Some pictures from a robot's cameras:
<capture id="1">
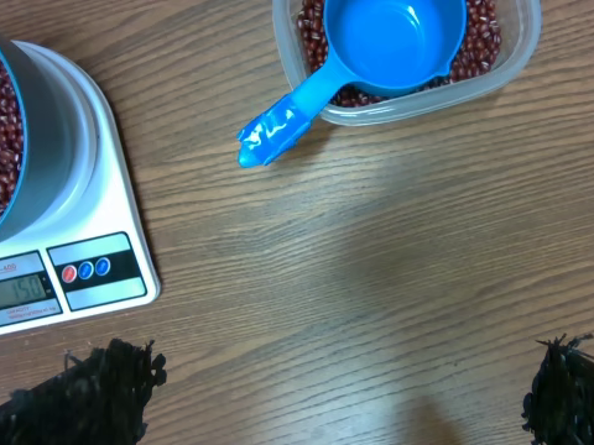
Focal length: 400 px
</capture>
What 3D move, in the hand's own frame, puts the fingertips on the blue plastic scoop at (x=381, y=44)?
2.2cm right, then 6.8cm up, then 21.8cm forward
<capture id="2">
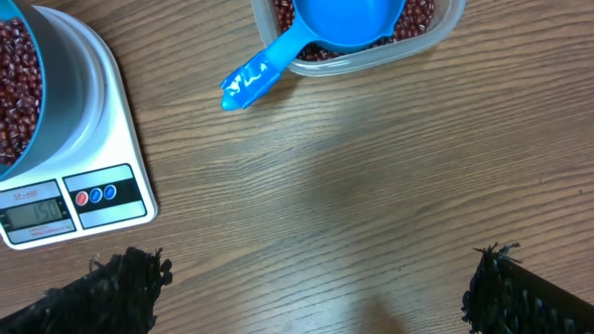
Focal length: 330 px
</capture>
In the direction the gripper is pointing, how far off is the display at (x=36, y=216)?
18.7cm
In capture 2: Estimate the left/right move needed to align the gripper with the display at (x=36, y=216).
27.7cm left
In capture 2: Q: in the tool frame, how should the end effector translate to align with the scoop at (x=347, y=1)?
2.1cm right, then 7.2cm up
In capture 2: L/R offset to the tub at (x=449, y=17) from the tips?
9.7cm right
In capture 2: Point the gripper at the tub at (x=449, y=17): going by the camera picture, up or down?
Up
